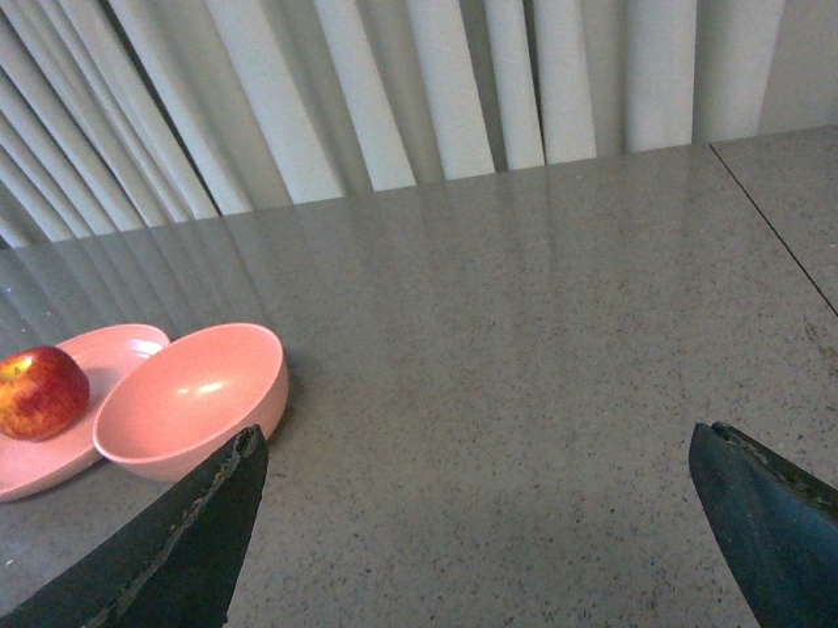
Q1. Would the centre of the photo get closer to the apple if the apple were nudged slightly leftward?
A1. no

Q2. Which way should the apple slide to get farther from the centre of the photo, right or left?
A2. left

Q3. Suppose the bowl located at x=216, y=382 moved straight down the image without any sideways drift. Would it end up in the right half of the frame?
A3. no

